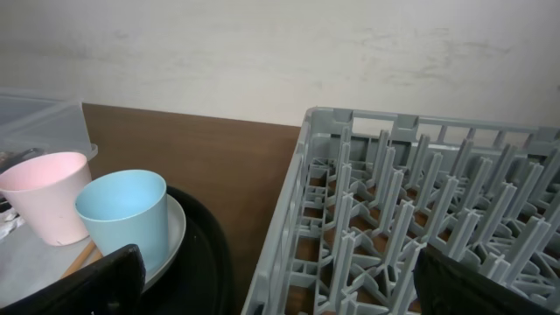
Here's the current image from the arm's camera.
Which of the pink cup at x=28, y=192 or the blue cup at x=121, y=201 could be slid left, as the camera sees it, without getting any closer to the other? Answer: the pink cup
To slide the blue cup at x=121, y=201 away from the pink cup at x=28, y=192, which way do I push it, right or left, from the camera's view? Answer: right
